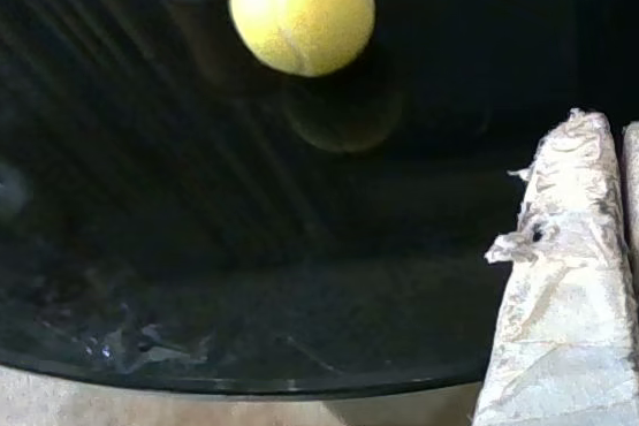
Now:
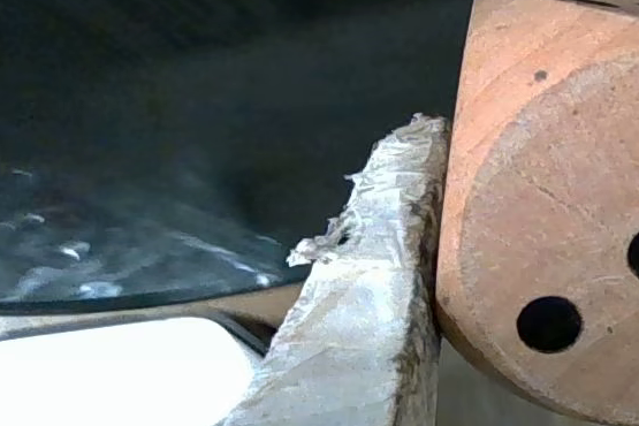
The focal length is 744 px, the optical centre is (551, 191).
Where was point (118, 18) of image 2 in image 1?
[262, 160]
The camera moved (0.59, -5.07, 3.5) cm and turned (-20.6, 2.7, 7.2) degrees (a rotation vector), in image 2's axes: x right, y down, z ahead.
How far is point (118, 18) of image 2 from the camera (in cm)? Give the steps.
In image 1: (262, 160)
Lens distortion: small
With the camera's turn undone = (262, 160) rotated by (20.6, -2.7, -7.2) degrees = (177, -83)
Disparity in y = -83 - 18 = -101 px
Pixels from centre = -83 - 191 = -274 px
Depth = (focal length * move down - pixels from centre * move ahead) / disparity = (744 * (-5.07) - (-274) * 3.5) / (-101) = (-3772.08 - (-959)) / (-101) = -2813.08 / (-101) = 27.9 cm
